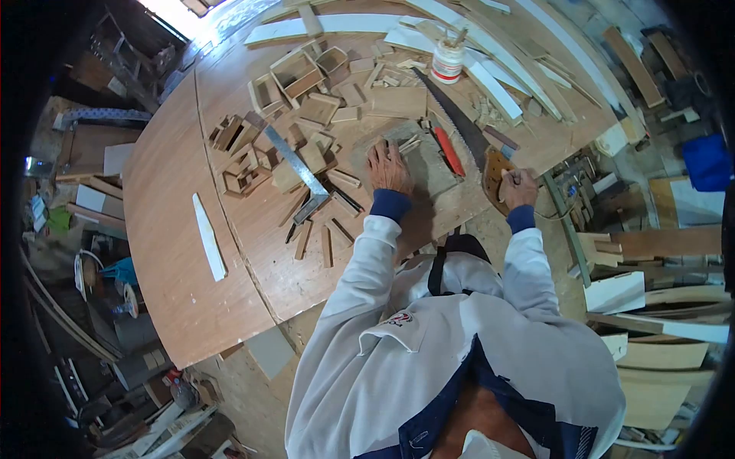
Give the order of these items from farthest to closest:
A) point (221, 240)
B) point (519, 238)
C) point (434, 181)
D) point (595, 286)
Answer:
point (595, 286), point (221, 240), point (434, 181), point (519, 238)

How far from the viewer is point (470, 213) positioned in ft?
1.740

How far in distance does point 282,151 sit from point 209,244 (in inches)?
15.10

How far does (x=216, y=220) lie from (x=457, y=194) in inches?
27.42

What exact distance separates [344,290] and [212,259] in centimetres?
51.4

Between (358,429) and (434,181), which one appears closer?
(358,429)

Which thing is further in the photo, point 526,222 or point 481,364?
point 526,222

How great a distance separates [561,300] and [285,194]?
5.762ft

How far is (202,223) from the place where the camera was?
0.604 metres

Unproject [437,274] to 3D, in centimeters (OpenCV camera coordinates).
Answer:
(10.5, 6.9, 42.7)

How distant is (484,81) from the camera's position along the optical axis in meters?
0.477

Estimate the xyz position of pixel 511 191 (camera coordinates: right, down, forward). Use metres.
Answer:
(0.267, -0.094, 0.423)

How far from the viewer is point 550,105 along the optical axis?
44.9 cm

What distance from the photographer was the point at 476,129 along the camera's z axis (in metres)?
0.515

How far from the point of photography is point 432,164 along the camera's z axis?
0.493 meters

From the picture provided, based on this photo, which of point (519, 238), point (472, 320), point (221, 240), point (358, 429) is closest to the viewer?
point (358, 429)

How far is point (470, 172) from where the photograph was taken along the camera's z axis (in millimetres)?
530

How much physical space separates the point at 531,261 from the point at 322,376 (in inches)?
15.43

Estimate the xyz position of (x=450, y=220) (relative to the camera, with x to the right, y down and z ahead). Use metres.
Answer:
(0.164, -0.040, 0.535)

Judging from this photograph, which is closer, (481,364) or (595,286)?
(481,364)

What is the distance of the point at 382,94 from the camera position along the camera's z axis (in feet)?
1.774

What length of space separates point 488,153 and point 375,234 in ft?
1.114

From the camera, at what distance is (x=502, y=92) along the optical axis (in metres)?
0.475
